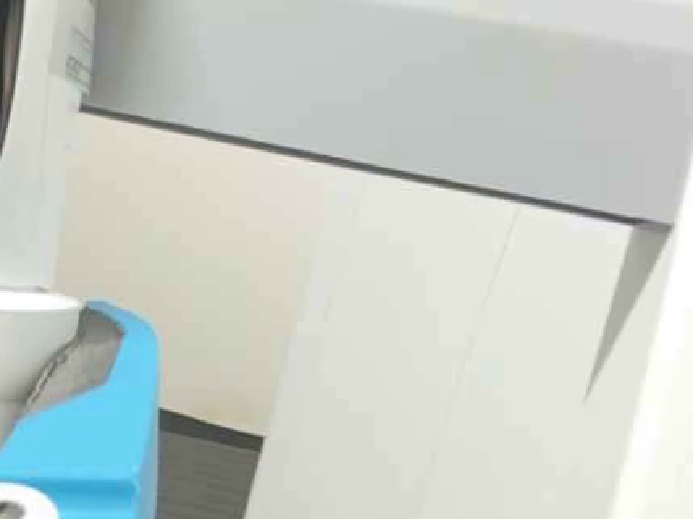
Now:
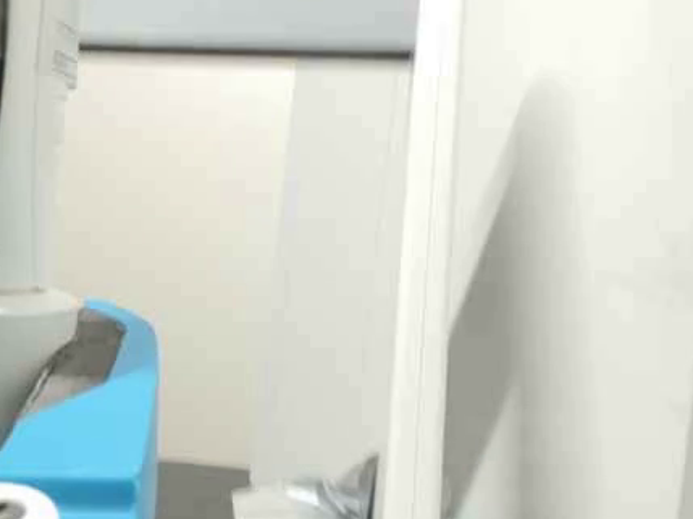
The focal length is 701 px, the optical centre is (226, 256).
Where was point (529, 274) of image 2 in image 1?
out of view
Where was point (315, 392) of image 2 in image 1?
[354, 475]
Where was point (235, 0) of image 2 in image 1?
[338, 52]
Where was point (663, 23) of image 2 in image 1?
out of view
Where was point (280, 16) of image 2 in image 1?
[423, 100]
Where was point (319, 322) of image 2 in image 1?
[371, 388]
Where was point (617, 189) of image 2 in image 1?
out of view
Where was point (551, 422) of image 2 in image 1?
out of view
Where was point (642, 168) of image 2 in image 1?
out of view
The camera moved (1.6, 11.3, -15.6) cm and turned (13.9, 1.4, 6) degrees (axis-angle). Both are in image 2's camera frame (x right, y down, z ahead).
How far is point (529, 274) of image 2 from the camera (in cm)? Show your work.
In image 1: out of view, so can't triangulate
Depth by eye ≈ 34.3 cm
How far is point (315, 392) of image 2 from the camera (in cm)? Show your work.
In image 1: (354, 475)
Lens distortion: small
Corrected for the turn = (354, 475) rotated by (-13.9, -1.4, -6) degrees = (384, 663)
Disparity in y = 663 − 392 = 271 px
Pixels from centre = 663 − 256 = 407 px
Depth = (focal length × move down − pixels from centre × move ahead) / disparity = (701 × 11.3 − 407 × (-15.6)) / 271 = (7921.3 − (-6349.2)) / 271 = 14270.5 / 271 = 52.7 cm
